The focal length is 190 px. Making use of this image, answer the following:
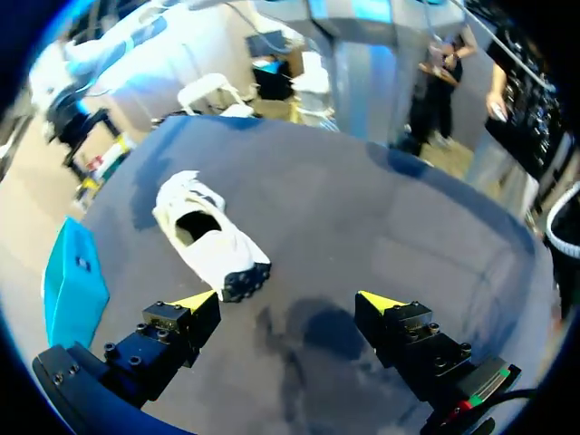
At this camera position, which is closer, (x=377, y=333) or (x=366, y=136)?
(x=377, y=333)

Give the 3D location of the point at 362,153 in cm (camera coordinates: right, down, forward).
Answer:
(15.3, -14.0, 35.5)

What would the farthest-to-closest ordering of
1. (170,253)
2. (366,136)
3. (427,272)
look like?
(366,136), (170,253), (427,272)

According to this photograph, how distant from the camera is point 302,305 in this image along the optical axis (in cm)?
23.2

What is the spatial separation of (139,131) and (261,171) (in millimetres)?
2023

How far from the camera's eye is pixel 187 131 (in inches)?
22.74

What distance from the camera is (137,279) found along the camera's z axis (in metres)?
0.295

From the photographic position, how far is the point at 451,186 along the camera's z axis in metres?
0.278

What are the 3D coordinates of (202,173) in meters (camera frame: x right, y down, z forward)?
(-0.204, -0.115, 0.415)

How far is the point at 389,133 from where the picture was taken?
633 mm

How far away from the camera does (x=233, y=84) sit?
77.20 inches

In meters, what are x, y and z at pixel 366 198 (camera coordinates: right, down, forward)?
(0.130, -0.040, 0.300)

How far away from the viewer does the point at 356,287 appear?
0.756ft

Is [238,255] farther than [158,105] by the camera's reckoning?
No

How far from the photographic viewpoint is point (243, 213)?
12.91 inches

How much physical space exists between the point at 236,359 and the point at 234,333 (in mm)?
38

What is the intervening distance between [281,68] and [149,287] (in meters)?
2.524

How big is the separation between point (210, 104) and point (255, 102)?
2.904 ft

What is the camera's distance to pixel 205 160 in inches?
17.38

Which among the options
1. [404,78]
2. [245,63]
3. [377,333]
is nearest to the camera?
[377,333]

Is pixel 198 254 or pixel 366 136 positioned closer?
pixel 198 254

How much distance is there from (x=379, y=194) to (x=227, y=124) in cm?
48.7

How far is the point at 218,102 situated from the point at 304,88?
947 mm
